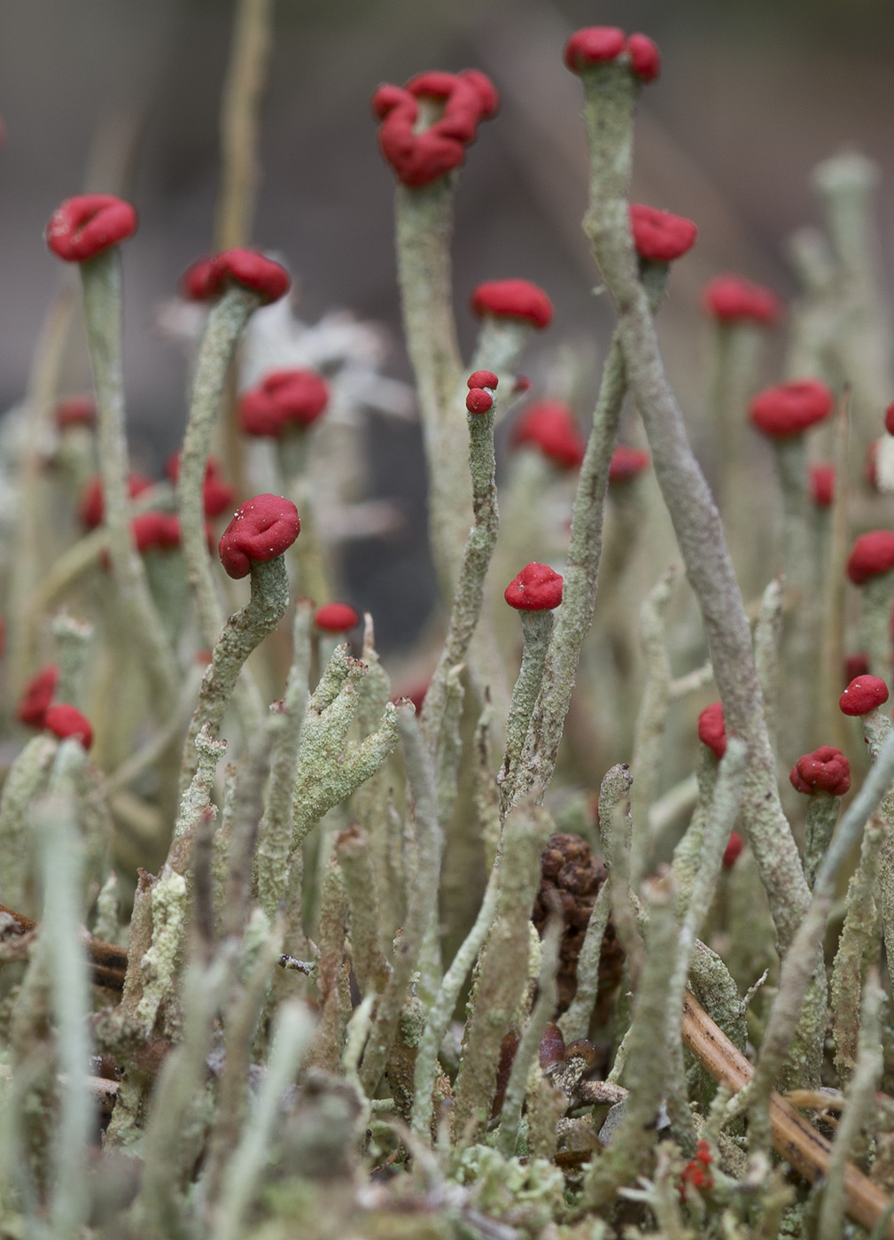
Could you work out the distance between the red-capped lichen stalk at [692, 504] and the brown cone-like debris at [577, 910]? Give it in millimeters. 14 mm
Tell me if the red-capped lichen stalk at [692, 504] is nearer to the camera than 20 mm. Answer yes or no. No
Now find how far the red apothecium at [89, 226] is from point [369, 962]. Give it in millimeters. 25 mm
I want to know how far the red lichen tip at [440, 134] is from point [568, 879]. Give it in millimeters. 23 mm
